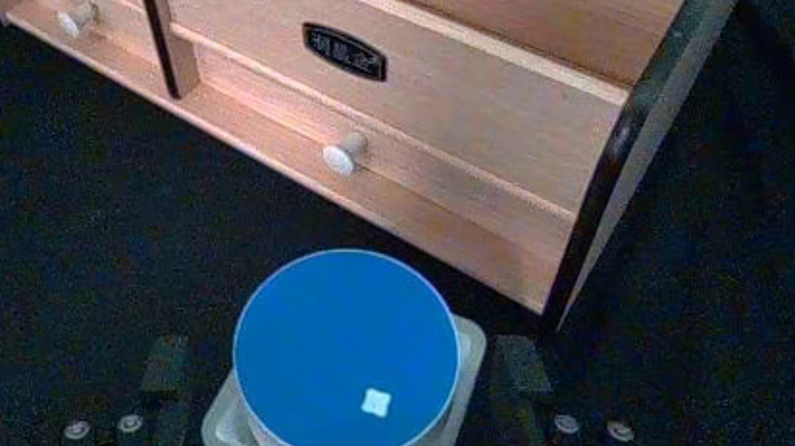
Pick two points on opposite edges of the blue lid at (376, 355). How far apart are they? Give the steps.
Real size ≈ 5.1 cm
Edge pixels: (235, 355), (457, 355)
Apparent size = 457 - 235 = 222 px
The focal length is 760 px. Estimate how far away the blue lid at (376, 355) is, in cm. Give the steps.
Depth = focal length · real size / apparent size = 760 · 5.1 / 222 = 17.5 cm
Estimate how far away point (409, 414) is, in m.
0.165
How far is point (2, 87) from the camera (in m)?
0.326
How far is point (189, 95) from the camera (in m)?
0.305
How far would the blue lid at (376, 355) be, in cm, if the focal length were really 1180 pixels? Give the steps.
Depth = focal length · real size / apparent size = 1180 · 5.1 / 222 = 27.1 cm
